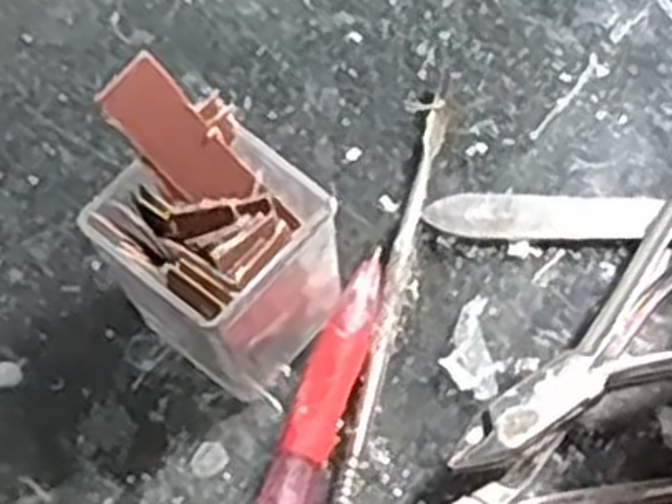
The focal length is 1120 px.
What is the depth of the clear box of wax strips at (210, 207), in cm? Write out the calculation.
Edge pixels: (96, 95), (335, 307)
Actual size ≈ 6.2 cm
Size in the image = sqrt((335 - 96)^2 + (307 - 95)^2) = 319 px
Depth = focal length * actual size / size in the image = 1120 * 6.2 / 319 = 21.8 cm
